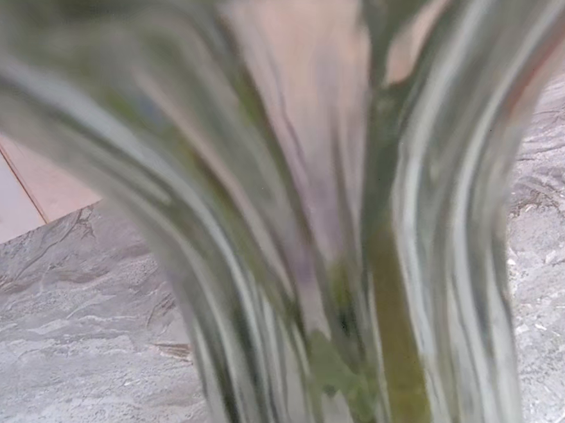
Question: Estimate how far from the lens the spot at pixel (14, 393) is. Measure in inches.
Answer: Roughly 11.9 in.

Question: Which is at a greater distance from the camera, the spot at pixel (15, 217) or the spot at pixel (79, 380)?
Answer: The spot at pixel (15, 217) is further.

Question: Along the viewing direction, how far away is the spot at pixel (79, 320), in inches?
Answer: Maybe 13.7 in.

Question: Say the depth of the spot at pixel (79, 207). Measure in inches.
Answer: It's about 21.0 in away.

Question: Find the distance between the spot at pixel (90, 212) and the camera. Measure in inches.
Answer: The depth is 19.3 in.

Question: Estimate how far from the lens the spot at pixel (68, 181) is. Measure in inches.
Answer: That's 20.6 in.

